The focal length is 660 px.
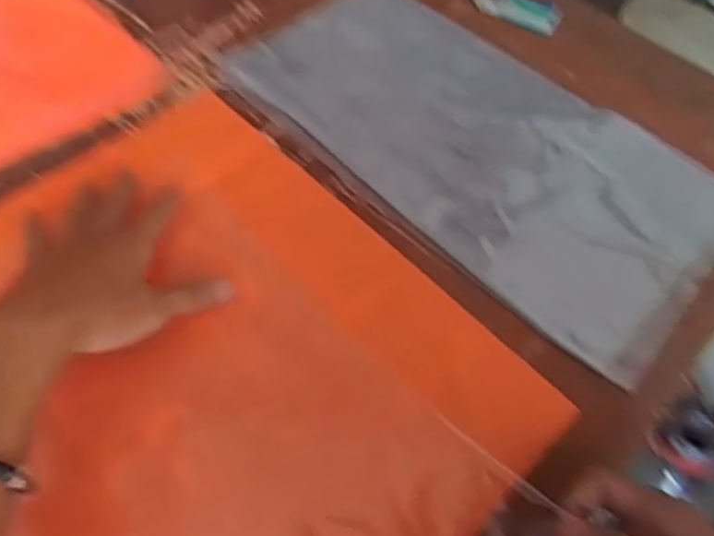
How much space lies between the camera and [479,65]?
21.11 inches

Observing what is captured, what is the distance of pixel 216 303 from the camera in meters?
0.412

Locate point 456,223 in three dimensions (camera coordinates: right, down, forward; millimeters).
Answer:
(70, -32, 468)

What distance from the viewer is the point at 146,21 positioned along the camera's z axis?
556 mm

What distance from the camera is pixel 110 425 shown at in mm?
360

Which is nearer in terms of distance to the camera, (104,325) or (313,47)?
(104,325)

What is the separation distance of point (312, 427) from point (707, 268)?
0.990 ft

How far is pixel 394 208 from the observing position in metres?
0.474

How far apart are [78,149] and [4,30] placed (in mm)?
152

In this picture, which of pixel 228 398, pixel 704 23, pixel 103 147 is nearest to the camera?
pixel 228 398

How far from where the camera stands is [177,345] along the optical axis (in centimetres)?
38.7

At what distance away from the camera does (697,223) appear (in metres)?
0.486

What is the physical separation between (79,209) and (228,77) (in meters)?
0.170

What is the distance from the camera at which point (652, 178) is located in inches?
19.51

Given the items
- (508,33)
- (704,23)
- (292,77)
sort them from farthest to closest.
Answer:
1. (704,23)
2. (508,33)
3. (292,77)

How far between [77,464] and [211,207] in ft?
0.616

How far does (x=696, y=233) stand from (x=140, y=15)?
0.484m

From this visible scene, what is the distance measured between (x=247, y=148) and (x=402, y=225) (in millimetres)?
132

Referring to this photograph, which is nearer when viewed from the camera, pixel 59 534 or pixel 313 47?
pixel 59 534

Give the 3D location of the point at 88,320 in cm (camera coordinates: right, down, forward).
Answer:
(-13.8, 2.7, 33.2)

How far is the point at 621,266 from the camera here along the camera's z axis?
46.3 centimetres

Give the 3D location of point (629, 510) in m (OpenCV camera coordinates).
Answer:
(0.132, 0.118, 0.332)

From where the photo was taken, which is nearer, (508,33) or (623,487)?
(623,487)
